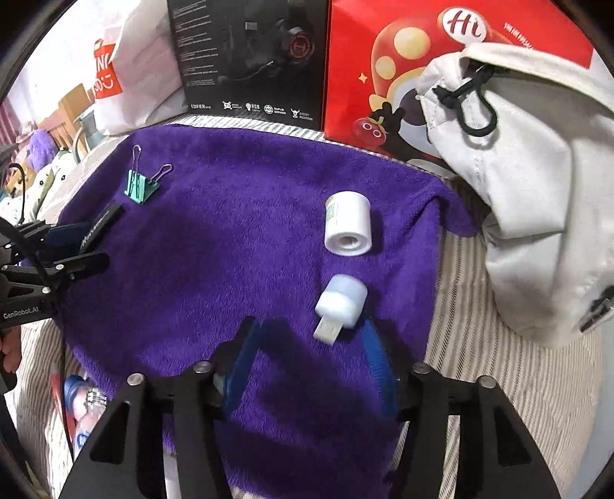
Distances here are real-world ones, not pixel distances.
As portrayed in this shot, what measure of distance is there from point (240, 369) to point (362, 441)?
0.078 m

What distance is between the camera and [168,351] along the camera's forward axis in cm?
11.9

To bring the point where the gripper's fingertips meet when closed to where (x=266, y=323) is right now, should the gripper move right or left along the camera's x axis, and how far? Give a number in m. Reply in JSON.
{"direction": "left", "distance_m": 0.027}

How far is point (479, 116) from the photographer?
0.080 m

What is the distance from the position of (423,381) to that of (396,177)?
0.425 ft

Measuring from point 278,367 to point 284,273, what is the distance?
57 millimetres

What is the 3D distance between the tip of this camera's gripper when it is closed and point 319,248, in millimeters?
51

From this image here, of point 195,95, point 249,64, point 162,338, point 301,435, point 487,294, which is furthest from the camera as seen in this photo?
point 195,95

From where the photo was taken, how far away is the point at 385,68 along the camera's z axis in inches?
5.20

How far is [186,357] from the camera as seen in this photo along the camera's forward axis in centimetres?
11.8

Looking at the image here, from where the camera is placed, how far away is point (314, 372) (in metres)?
0.117

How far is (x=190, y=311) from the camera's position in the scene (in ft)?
0.434

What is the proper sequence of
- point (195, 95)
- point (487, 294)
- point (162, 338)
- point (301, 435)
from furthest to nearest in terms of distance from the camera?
point (195, 95) > point (487, 294) > point (162, 338) > point (301, 435)

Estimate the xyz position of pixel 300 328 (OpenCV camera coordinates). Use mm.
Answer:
(-7, 38, 129)

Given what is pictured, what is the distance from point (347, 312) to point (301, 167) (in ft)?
0.382

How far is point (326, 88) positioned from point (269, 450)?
288 mm

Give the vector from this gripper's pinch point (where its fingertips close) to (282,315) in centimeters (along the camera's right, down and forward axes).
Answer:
(-1.8, -0.5, 0.4)

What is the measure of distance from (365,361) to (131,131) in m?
0.460

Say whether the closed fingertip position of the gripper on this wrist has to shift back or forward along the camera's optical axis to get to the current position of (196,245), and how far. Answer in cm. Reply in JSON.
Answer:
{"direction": "forward", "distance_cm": 2.6}

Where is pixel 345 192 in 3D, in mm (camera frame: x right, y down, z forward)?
(21, -42, 141)

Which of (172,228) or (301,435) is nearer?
(301,435)

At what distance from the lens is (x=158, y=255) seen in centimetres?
15.0

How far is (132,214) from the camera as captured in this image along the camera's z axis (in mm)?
170

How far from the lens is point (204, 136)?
0.179 m

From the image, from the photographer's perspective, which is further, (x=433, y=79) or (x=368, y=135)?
(x=368, y=135)

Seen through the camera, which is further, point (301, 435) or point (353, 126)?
point (353, 126)

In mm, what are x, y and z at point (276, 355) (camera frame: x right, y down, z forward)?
(-20, 52, 121)
